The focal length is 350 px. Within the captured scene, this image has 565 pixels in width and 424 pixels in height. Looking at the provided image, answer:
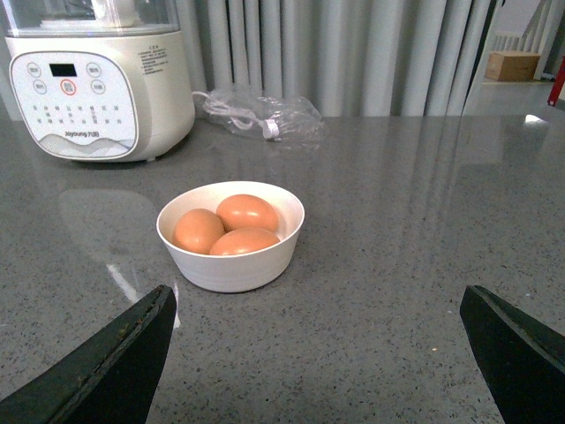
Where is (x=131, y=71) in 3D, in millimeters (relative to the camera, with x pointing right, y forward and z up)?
(-179, 412, 171)

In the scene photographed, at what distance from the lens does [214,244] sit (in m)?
0.26

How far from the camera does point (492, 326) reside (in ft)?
0.28

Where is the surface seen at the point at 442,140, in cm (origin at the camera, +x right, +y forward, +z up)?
(26.0, 57.1, 12.3)

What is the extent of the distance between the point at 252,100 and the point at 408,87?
32.1 centimetres

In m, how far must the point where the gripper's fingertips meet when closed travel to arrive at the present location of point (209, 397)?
0.14

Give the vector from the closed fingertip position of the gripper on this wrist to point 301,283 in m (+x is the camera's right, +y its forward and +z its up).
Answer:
(0.006, 0.177, -0.031)

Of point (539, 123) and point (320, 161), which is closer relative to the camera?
point (320, 161)

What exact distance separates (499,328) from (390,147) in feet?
1.63

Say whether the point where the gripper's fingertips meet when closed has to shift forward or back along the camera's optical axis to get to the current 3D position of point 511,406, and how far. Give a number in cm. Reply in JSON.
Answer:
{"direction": "back", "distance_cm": 1.9}

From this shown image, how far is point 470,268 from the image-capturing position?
11.50 inches

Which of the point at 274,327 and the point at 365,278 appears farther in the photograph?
the point at 365,278

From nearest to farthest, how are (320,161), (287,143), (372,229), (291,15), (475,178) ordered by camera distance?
1. (372,229)
2. (475,178)
3. (320,161)
4. (287,143)
5. (291,15)

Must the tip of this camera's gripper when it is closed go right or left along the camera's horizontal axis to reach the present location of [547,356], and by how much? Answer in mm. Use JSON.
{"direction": "right", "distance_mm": 45}

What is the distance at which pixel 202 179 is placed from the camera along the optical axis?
0.45 m

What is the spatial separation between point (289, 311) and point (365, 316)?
0.177 feet

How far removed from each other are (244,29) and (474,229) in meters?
0.52

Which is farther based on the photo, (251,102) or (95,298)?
(251,102)

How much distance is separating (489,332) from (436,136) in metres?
0.57

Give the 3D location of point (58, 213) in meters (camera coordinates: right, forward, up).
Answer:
(-0.246, 0.381, 0.003)

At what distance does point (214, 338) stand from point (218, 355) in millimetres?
14

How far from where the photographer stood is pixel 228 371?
0.698 ft

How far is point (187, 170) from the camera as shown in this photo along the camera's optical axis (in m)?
0.48

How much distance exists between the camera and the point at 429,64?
2.197 ft

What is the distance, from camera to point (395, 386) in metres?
0.20

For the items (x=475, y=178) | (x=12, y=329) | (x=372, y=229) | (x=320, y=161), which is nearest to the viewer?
(x=12, y=329)

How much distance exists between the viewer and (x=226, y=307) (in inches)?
10.13
